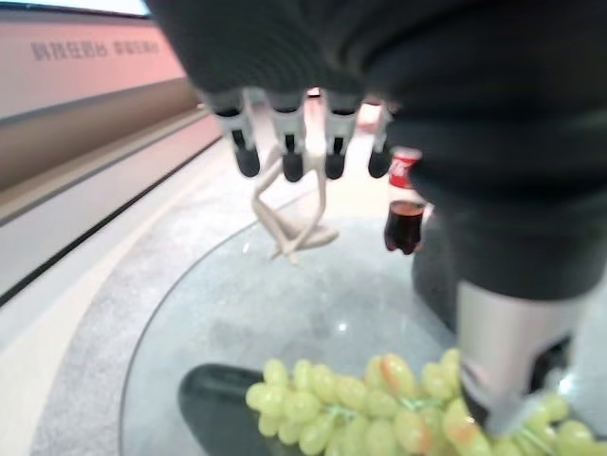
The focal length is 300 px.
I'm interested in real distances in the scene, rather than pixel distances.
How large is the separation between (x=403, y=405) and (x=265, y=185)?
292 mm

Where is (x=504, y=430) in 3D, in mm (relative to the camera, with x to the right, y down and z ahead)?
(48, 47, 74)

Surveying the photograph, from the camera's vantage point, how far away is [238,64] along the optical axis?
0.262 feet

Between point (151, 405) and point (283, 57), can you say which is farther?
point (151, 405)

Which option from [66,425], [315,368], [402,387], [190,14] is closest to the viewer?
[190,14]

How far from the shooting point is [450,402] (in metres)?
0.209

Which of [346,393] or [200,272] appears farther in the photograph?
[200,272]

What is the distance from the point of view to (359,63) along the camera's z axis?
0.060 metres

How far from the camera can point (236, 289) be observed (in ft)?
1.385

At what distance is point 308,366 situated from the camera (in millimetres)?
274

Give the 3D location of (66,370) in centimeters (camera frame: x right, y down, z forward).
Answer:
(-60.8, 32.2, 74.1)

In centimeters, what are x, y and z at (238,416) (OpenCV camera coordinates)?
(-6.9, 16.6, 28.4)

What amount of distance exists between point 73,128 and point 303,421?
1582 millimetres

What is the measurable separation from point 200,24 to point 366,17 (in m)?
0.041

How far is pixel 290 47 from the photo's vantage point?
0.232ft

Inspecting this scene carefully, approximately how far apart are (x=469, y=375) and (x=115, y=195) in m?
1.659

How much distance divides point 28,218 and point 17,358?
0.496 metres

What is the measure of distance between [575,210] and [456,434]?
205 mm

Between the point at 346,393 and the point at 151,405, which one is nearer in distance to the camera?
the point at 346,393

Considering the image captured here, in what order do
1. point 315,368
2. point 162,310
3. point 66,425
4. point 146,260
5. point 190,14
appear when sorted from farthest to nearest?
point 146,260
point 66,425
point 162,310
point 315,368
point 190,14

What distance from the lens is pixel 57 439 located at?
0.607 metres

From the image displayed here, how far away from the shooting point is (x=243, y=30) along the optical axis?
0.223ft

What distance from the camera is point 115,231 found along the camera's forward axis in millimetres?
1317
